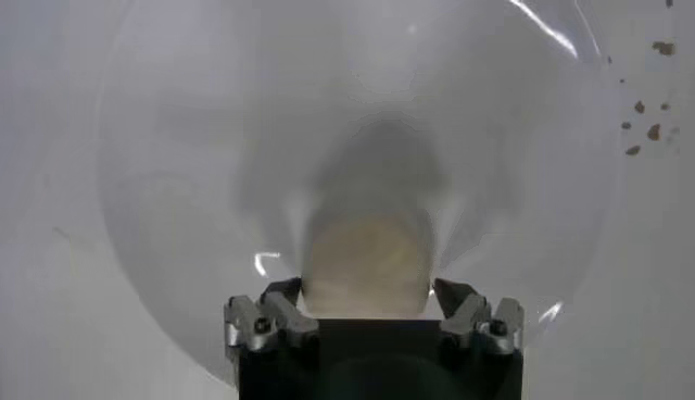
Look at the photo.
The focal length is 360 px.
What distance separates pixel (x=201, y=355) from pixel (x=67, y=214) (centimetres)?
13.2cm
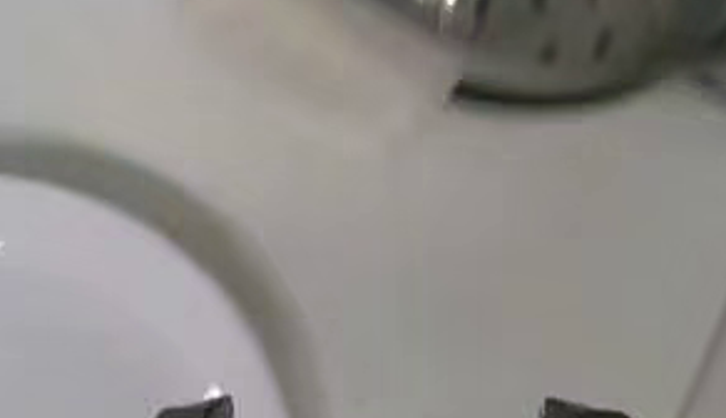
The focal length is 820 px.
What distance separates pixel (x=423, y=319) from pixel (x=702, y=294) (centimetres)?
18.2cm
